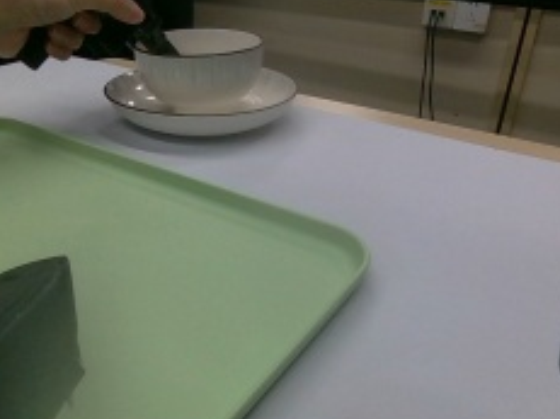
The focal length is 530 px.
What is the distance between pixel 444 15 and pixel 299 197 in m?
1.189

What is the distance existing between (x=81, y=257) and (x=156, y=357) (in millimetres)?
94

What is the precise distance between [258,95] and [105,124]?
144 mm

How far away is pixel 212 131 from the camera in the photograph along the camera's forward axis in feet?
1.434

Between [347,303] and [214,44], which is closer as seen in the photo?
[347,303]

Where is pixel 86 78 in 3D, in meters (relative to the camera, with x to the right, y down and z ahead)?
(-0.223, -0.150, 0.610)

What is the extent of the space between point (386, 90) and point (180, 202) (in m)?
1.295

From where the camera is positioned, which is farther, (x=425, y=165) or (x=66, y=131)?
(x=66, y=131)

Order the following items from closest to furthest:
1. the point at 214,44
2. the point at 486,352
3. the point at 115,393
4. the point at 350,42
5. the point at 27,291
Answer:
the point at 27,291, the point at 115,393, the point at 486,352, the point at 214,44, the point at 350,42

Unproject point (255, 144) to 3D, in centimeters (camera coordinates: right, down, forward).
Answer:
(-2.1, -5.5, 45.1)

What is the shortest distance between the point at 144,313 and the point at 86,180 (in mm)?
158

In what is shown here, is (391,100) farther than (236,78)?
Yes

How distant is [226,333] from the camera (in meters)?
0.241

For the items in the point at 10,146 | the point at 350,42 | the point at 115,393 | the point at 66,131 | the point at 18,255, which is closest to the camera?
the point at 115,393

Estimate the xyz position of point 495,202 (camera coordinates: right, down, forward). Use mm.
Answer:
(151, -5, 371)

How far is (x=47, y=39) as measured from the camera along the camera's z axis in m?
0.430

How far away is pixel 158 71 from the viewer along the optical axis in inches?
17.46

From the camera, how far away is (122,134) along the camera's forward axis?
46.5 centimetres

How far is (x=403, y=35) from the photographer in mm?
1454

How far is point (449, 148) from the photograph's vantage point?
0.454 m

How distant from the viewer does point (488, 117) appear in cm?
144.8

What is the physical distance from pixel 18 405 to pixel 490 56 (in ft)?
4.884

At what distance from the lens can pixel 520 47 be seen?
133.5 centimetres
